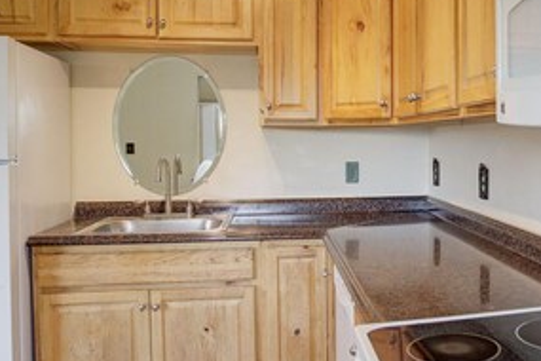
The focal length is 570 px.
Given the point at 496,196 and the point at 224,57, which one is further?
the point at 224,57

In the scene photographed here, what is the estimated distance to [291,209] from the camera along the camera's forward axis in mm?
3000

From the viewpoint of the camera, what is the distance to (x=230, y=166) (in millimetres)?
3052

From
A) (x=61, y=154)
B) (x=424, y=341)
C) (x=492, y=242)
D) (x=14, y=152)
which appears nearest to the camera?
(x=424, y=341)

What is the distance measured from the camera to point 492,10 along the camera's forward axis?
134cm

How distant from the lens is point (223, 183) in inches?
120

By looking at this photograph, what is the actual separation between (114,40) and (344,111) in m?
1.08

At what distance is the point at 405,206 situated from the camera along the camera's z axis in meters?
2.97

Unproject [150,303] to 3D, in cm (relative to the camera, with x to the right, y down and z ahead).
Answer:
(-46, 50, 258)

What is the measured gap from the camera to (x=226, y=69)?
9.93 ft

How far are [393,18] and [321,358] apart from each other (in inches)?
60.0

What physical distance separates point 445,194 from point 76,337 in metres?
1.70

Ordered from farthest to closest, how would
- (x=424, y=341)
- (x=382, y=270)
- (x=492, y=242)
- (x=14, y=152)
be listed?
(x=14, y=152)
(x=492, y=242)
(x=382, y=270)
(x=424, y=341)

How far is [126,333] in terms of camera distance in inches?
102

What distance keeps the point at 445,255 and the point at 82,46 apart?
6.51 ft

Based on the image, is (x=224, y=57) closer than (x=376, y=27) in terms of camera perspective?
No

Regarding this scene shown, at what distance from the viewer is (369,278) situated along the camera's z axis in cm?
156

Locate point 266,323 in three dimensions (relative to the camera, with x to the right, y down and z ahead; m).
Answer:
(0.01, 0.61, 2.57)

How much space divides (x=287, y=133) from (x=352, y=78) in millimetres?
565

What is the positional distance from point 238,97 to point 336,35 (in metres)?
0.67

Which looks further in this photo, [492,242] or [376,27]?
[376,27]

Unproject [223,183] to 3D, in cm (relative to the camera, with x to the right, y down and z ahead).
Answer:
(-22, 1, 306)

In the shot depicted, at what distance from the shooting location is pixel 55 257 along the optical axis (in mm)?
2595
